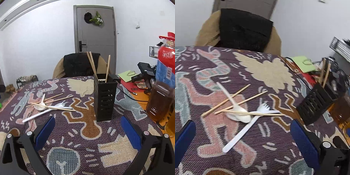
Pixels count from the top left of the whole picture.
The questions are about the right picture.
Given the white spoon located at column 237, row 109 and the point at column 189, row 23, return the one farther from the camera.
point at column 189, row 23
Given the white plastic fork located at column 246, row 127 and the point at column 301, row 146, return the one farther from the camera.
white plastic fork located at column 246, row 127
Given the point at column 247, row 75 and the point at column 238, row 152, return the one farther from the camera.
point at column 247, row 75
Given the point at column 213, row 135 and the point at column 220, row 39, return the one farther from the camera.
point at column 220, row 39
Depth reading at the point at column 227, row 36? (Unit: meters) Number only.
0.553
